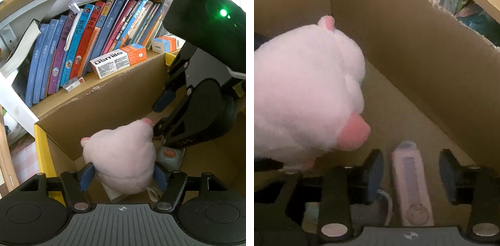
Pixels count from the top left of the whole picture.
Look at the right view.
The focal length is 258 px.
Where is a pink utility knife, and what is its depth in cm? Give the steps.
Location: (411, 188)
Opposite edges: (394, 187), (426, 182)
Size in the image = √((426 - 394)² + (187 - 182)²) = 32 px
Actual size ≈ 2.4 cm
Depth = focal length × actual size / size in the image = 258 × 2.4 / 32 = 19.3 cm
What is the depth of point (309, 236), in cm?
5.2
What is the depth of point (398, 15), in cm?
16.4
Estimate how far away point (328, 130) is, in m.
0.11
